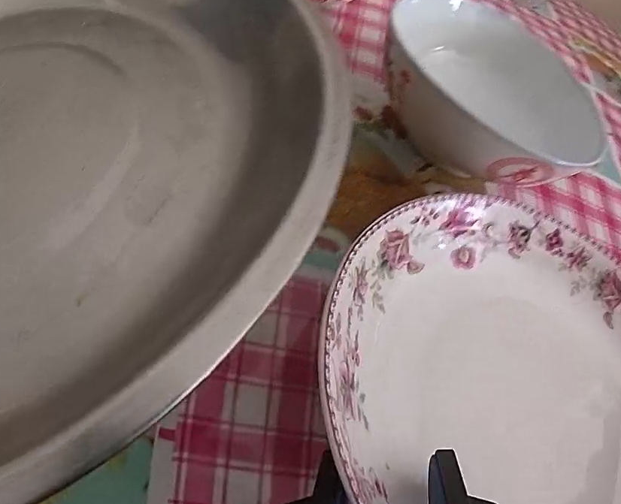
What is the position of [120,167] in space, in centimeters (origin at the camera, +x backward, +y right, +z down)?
(-13.1, -5.8, -2.7)

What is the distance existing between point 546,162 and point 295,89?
9.1cm

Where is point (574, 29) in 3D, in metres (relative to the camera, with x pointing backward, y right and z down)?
(-0.399, 0.265, -0.258)

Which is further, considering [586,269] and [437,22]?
[437,22]

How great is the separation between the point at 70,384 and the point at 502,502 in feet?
0.433

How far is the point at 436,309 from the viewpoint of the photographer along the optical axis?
15.8 centimetres

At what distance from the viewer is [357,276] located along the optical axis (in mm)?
135

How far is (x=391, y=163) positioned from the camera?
204 mm

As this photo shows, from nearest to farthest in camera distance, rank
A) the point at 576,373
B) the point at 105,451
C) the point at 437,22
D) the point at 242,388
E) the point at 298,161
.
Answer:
the point at 105,451, the point at 298,161, the point at 242,388, the point at 576,373, the point at 437,22

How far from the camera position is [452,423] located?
137 millimetres

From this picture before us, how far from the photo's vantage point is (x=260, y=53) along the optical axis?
0.150 metres

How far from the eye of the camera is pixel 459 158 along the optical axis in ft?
0.559

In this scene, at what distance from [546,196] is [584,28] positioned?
1.123 feet

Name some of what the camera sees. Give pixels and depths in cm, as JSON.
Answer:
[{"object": "white floral-rimmed plate", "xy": [520, 370], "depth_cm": 15.6}, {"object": "large steel plate", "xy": [33, 205], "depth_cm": 12.0}, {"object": "white bowl", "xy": [492, 92], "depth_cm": 21.3}]

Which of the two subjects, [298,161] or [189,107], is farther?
[189,107]

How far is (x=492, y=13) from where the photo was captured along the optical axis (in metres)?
0.209

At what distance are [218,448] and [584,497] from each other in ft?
0.434

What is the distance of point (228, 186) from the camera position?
133mm
